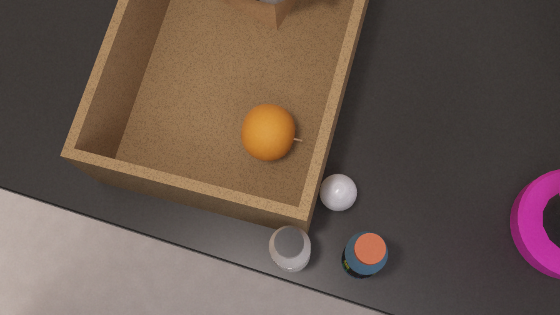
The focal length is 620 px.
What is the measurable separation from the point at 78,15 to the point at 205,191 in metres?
0.347

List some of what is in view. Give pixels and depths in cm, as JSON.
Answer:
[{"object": "bottle", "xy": [290, 249], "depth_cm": 61.7}, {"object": "ball", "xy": [338, 192], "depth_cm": 68.9}]

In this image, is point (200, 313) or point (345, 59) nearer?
point (345, 59)

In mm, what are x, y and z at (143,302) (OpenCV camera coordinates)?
(-329, 350, 1491)

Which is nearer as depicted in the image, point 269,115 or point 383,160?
point 269,115

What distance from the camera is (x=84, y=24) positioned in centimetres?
80.3

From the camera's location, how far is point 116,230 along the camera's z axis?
1.539 metres

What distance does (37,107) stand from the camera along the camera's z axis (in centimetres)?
77.6

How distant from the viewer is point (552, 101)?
0.751m

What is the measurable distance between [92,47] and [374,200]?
16.01 inches

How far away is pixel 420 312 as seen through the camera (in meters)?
0.693

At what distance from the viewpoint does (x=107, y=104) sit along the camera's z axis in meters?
0.689

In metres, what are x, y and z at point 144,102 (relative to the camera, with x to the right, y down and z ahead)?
(-0.168, -0.068, 0.768)

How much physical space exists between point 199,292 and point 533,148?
0.964m

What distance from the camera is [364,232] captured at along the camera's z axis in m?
0.632

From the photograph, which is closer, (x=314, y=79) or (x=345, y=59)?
(x=345, y=59)

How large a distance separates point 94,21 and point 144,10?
0.112m

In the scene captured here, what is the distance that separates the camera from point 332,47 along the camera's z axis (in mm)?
778
